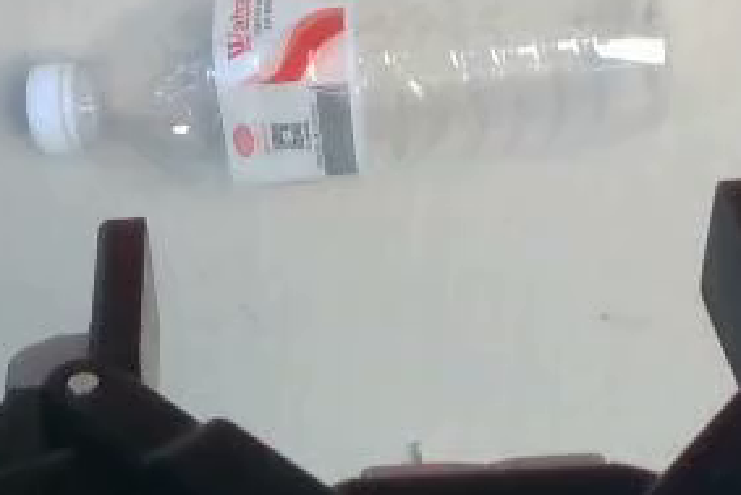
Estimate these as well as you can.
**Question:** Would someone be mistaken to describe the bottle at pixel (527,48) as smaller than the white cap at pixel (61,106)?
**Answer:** Yes

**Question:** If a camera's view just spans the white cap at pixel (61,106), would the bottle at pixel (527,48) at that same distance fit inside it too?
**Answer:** No

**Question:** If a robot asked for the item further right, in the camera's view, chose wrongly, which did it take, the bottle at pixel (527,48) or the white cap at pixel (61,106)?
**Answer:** The white cap

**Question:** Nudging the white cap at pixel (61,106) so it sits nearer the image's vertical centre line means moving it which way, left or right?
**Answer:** Right

